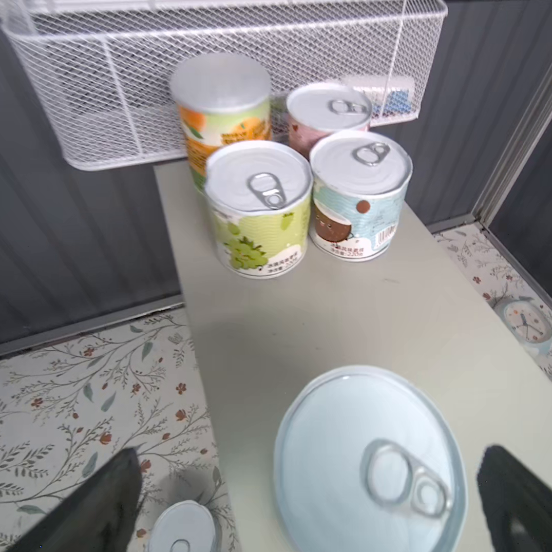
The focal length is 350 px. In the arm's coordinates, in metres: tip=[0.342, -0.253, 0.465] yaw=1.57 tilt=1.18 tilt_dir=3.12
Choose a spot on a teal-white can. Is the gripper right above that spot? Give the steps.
Teal-white can: pixel (359, 162)
Going straight down, the gripper lands at: (300, 501)
Offset right in the image: about 0.041 m
Offset up in the image: about 0.200 m
Image right, in the arm's axes = (cos(yaw), sin(yaw)) = (cos(1.57), sin(1.57)) = (0.001, 1.000)
Image up, in the arm's axes = (-sin(yaw), cos(yaw)) = (-1.000, 0.001)
Move = offset right * image right + offset up * image up = 0.041 * (0.001, 1.000) + 0.200 * (-1.000, 0.001) = (-0.200, 0.041) m
Target = tip + move = (0.342, -0.253) + (-0.200, 0.041) = (0.142, -0.212) m
Length of the move = sqrt((-0.200)^2 + 0.041^2) = 0.204 m
Lined up (within 0.02 m)? 0.204 >= 0.02, so no
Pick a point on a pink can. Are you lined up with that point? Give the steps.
Pink can: pixel (328, 109)
Going straight down, the gripper lands at: (300, 501)
Offset right in the image: about 0.021 m
Offset up in the image: about 0.269 m
Image right, in the arm's axes = (cos(yaw), sin(yaw)) = (cos(1.57), sin(1.57)) = (0.001, 1.000)
Image up, in the arm's axes = (-sin(yaw), cos(yaw)) = (-1.000, 0.001)
Move = offset right * image right + offset up * image up = 0.021 * (0.001, 1.000) + 0.269 * (-1.000, 0.001) = (-0.269, 0.021) m
Target = tip + move = (0.342, -0.253) + (-0.269, 0.021) = (0.073, -0.232) m
Length of the move = sqrt((-0.269)^2 + 0.021^2) = 0.270 m
Lined up (within 0.02 m)? 0.270 >= 0.02, so no
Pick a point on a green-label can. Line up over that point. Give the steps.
Green-label can: pixel (260, 179)
Going straight down, the gripper lands at: (300, 501)
Offset right in the image: about -0.030 m
Offset up in the image: about 0.176 m
Image right, in the arm's axes = (cos(yaw), sin(yaw)) = (cos(1.57), sin(1.57)) = (0.001, 1.000)
Image up, in the arm's axes = (-sin(yaw), cos(yaw)) = (-1.000, 0.001)
Move = offset right * image right + offset up * image up = -0.030 * (0.001, 1.000) + 0.176 * (-1.000, 0.001) = (-0.176, -0.030) m
Target = tip + move = (0.342, -0.253) + (-0.176, -0.030) = (0.166, -0.283) m
Length of the move = sqrt((-0.176)^2 + (-0.030)^2) = 0.179 m
Already lined up (within 0.02 m)? 0.179 >= 0.02, so no
